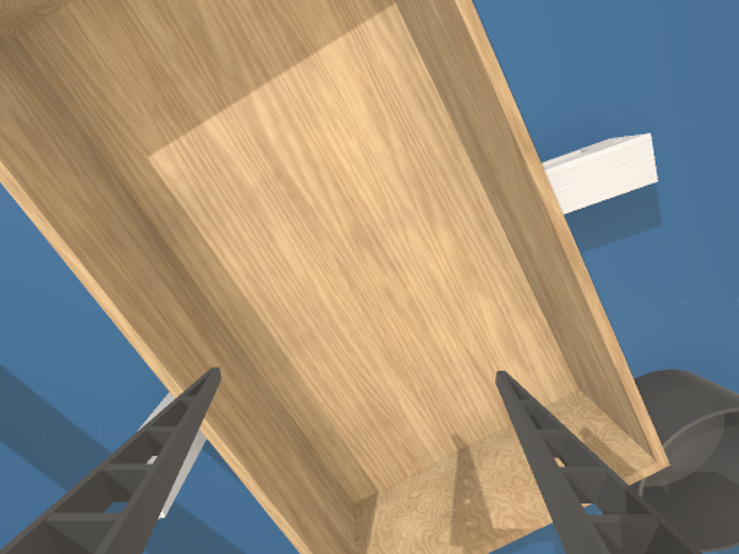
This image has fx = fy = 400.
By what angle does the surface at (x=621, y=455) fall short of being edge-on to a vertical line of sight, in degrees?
0°

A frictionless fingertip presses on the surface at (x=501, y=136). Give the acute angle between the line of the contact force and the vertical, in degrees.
90°

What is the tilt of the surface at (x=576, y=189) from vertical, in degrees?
90°

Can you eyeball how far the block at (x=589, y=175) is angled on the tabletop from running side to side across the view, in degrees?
19°

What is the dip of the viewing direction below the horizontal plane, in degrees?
75°

